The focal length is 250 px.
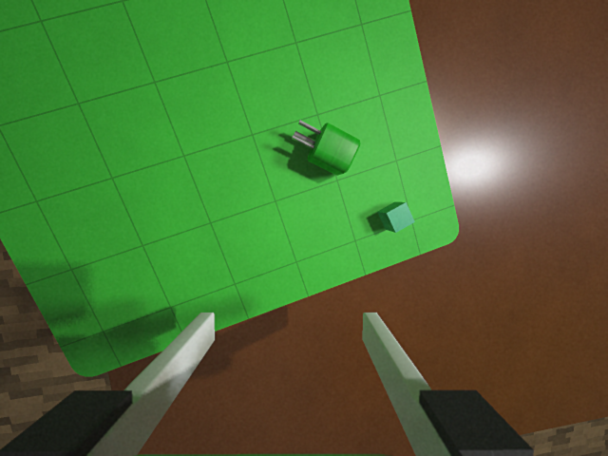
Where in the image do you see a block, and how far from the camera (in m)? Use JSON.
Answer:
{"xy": [396, 217], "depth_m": 0.215}

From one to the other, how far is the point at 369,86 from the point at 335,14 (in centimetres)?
6.3

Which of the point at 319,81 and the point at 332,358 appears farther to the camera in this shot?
the point at 332,358

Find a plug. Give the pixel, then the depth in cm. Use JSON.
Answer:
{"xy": [330, 147], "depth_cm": 18.8}

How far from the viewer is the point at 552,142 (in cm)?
25.1

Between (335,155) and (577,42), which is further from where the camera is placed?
(577,42)

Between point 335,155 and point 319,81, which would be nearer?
point 335,155

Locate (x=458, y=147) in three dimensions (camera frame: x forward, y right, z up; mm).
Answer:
(238, 149, 77)

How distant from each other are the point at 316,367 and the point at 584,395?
34.0 centimetres

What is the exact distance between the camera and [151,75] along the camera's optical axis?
0.636ft

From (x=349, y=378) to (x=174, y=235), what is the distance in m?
0.221

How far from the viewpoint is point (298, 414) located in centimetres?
25.2

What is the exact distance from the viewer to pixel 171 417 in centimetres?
23.4

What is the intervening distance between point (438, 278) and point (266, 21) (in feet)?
0.925

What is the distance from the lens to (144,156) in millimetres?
200

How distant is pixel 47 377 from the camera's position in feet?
3.456

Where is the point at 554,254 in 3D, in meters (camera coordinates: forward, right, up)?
(0.269, 0.273, -0.028)

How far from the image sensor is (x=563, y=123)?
250 millimetres

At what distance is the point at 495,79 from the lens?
23.5 centimetres
